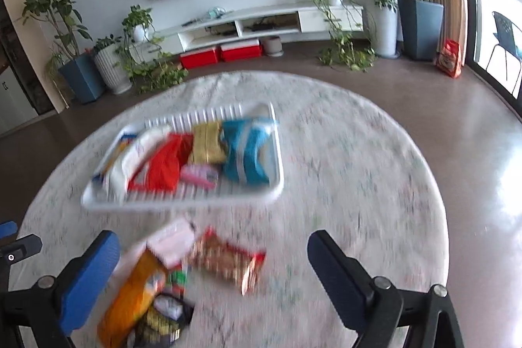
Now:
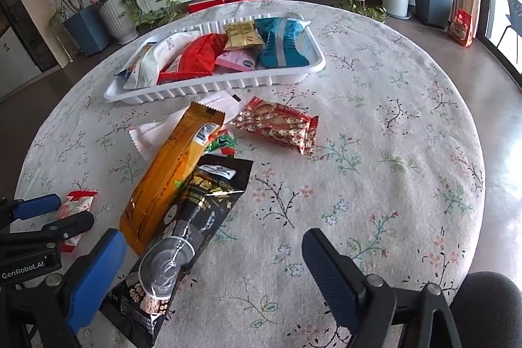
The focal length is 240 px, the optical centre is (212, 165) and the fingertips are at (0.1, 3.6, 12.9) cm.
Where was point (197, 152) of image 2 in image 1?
[149, 297]
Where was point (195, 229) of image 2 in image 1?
out of view
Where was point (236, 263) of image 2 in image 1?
out of view
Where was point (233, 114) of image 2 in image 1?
[187, 248]
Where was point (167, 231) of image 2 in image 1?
out of view
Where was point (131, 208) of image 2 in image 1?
[103, 324]
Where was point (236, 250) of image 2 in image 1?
out of view
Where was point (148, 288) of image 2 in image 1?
out of view
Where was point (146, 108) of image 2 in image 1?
[118, 215]
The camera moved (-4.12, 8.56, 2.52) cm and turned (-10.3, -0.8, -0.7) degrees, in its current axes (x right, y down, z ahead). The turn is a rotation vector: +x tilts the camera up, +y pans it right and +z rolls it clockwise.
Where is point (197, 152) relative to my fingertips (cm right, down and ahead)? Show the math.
Same point in image 1: (149, 297)
Lens distortion: too large to triangulate
Depth ≈ 16.7 cm
Right of the camera = (x - centre x) * depth / focal length = (197 - 212) * 16.7 / 240 = -1.0 cm
Down from the camera = (y - centre y) * depth / focal length = (152 - 165) * 16.7 / 240 = -0.9 cm
From the fingertips = (right, down, depth) - fingertips = (-1.0, -0.9, 16.7) - (0.1, 3.6, 12.9) = (-1.1, -4.5, 3.8) cm
Is that point where the fingertips would close? no
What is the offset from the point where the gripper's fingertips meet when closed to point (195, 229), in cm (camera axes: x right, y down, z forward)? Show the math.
Same point in image 1: out of view, so can't triangulate
Depth ≈ 14.6 cm
Right of the camera = (x - centre x) * depth / focal length = (195 - 212) * 14.6 / 240 = -1.0 cm
Down from the camera = (y - centre y) * depth / focal length = (229 - 165) * 14.6 / 240 = 3.9 cm
From the fingertips = (right, down, depth) - fingertips = (-1.0, 3.9, 14.6) - (0.1, 3.6, 12.9) = (-1.1, 0.3, 1.7) cm
Is that point where the fingertips would close? no
